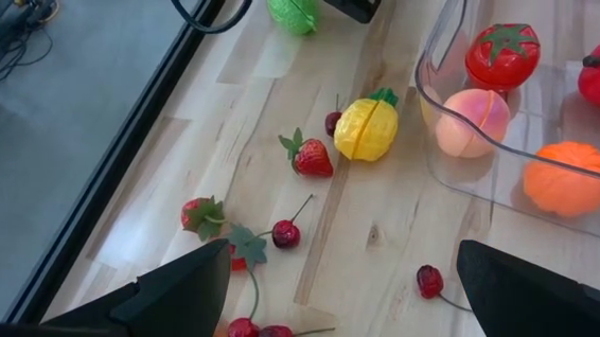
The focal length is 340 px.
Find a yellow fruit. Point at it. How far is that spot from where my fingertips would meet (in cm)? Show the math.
Where the fingertips would meet: at (346, 254), depth ≈ 11.0 cm
Yellow fruit: at (367, 126), depth ≈ 27.4 cm
Forward = object depth - fingertip depth = 27.4 - 11.0 = 16.4 cm
Right of the fingertips ≈ 3.2 cm
Down from the fingertips ≈ -7.3 cm
Distance = sqrt(forward^2 + right^2 + down^2) = sqrt(16.4^2 + 3.2^2 + (-7.3)^2) = 18.2 cm
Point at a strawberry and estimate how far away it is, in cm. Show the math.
Position in the image: (307, 154)
Opposite edges: (296, 130), (318, 176)
Size in pixels = sqrt((318 - 296)^2 + (176 - 130)^2) = 51 px
True size ≈ 4.4 cm
Depth = focal length * true size / size in pixels = 340 * 4.4 / 51 = 29.3 cm
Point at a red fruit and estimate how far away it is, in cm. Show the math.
Position in the image: (242, 330)
Opposite edges: (228, 335), (258, 335)
Size in pixels = 258 - 228 = 30 px
True size ≈ 2.2 cm
Depth = focal length * true size / size in pixels = 340 * 2.2 / 30 = 24.9 cm
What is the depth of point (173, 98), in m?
0.41
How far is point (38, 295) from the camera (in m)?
0.32
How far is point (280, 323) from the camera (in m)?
0.26
